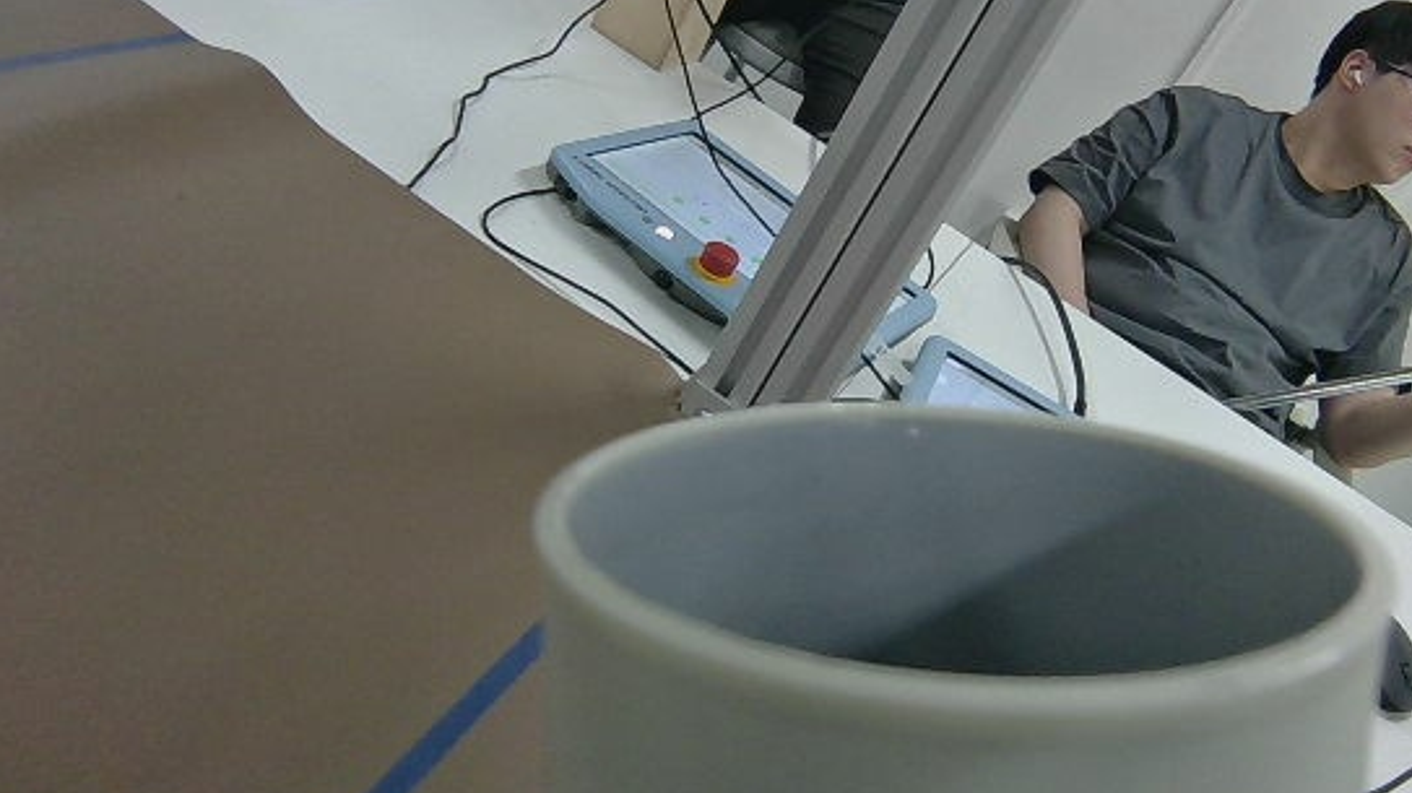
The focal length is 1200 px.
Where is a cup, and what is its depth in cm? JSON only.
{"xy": [924, 596], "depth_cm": 15.9}
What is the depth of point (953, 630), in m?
0.16
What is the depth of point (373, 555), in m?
0.46
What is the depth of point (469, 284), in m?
0.63
